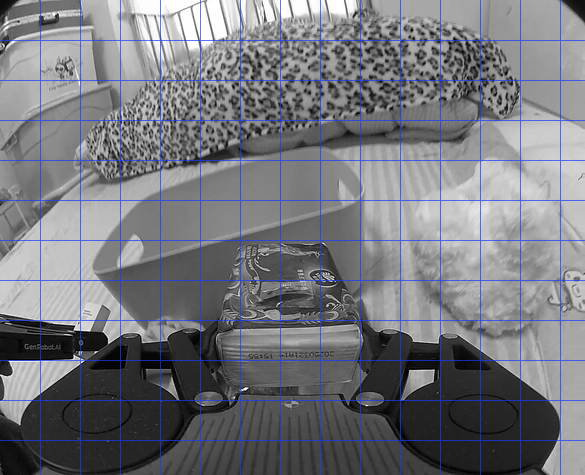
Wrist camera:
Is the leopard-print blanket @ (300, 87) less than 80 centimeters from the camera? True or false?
True
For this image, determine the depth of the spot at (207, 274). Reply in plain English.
Its depth is about 23.1 centimeters.
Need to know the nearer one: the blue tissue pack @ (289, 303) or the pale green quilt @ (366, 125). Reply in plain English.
The blue tissue pack is the nearer one.
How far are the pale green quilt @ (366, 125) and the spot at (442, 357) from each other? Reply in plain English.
approx 72.1 centimeters
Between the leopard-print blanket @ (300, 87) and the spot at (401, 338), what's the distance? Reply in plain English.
Around 65.9 centimeters, point to point.
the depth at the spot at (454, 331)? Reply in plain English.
Approximately 22.8 centimeters.
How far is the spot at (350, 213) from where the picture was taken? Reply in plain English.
Close to 22.2 centimeters.
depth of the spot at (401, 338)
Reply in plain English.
About 8.9 centimeters.
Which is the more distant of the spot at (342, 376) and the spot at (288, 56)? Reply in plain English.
I think the spot at (288, 56).
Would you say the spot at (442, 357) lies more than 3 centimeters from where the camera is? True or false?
True
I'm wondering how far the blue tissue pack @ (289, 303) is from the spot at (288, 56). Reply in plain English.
Best guess: 68.1 centimeters.
